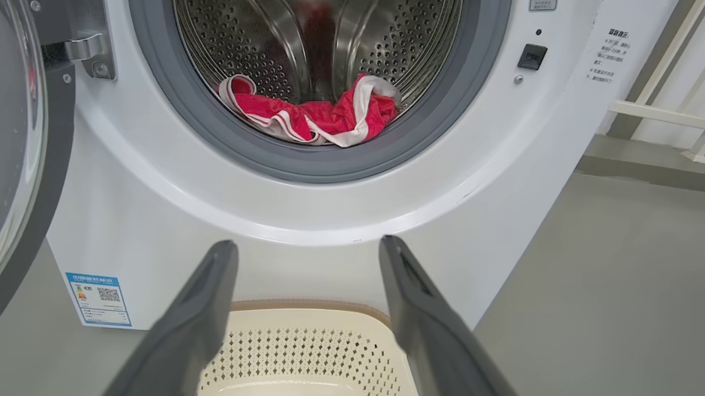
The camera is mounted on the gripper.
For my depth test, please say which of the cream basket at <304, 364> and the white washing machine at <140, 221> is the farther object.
cream basket

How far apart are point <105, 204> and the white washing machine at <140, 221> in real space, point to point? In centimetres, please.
3.9

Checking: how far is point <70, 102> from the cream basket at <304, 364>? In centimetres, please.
41.8

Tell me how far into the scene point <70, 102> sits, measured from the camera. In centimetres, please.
26.0

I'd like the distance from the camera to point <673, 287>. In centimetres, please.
84.7

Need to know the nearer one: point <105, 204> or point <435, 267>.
point <105, 204>

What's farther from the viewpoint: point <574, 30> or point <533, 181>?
point <533, 181>

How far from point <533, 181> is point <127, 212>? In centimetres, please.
43.3

